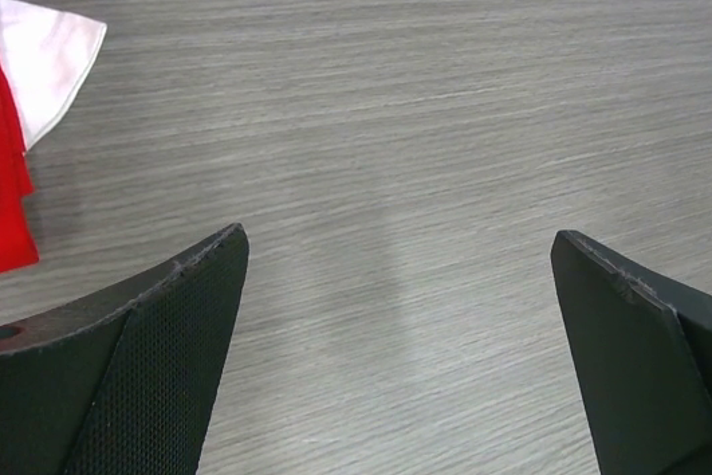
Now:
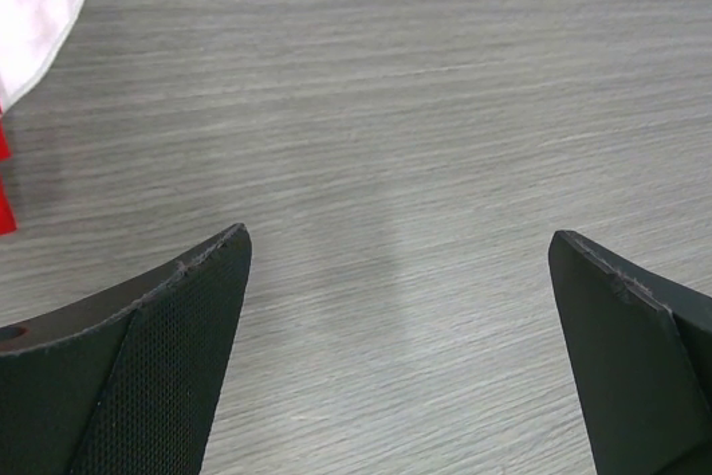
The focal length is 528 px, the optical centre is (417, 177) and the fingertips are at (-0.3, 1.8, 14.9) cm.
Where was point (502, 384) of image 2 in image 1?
[511, 403]
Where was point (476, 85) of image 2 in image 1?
[475, 110]
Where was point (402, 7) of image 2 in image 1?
[401, 39]
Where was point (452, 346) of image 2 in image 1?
[459, 366]
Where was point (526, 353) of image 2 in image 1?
[533, 371]
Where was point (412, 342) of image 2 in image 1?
[420, 363]
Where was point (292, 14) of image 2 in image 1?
[297, 49]
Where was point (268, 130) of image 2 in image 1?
[276, 160]
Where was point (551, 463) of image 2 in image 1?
out of view
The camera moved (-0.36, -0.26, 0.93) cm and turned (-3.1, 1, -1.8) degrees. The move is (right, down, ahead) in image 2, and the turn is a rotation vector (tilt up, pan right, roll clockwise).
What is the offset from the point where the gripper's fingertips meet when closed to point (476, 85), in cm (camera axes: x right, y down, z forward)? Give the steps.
In image 1: (475, 110)
Lens distortion: small
Corrected for the turn = (475, 110) rotated by (3.1, -1, 1.8) degrees = (469, 83)
Shift in x = 469 - 476 = -7 px, too small to triangulate
Estimated depth: about 30.2 cm
Right of the camera = (x - centre x) * depth / focal length = (476 - 417) * 30.2 / 528 = 3.4 cm
Down from the camera = (y - centre y) * depth / focal length = (85 - 177) * 30.2 / 528 = -5.3 cm
From the fingertips = (right, down, depth) - fingertips = (3.4, -5.3, 30.2) - (-0.3, 1.8, 14.9) = (3.7, -7.1, 15.3) cm
If I closed now, would that point be between the fingertips? no
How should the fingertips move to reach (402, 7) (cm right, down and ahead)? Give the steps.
In image 1: (401, 39)
Lens distortion: small
Corrected for the turn = (401, 39) rotated by (3.1, -1, 1.8) degrees = (396, 7)
Shift in x = 396 - 402 = -6 px, too small to triangulate
Estimated depth: about 29.4 cm
Right of the camera = (x - centre x) * depth / focal length = (402 - 417) * 29.4 / 528 = -0.8 cm
Down from the camera = (y - centre y) * depth / focal length = (7 - 177) * 29.4 / 528 = -9.5 cm
From the fingertips = (right, down, depth) - fingertips = (-0.8, -9.5, 29.4) - (-0.3, 1.8, 14.9) = (-0.5, -11.3, 14.5) cm
If I closed now, would that point be between the fingertips? no
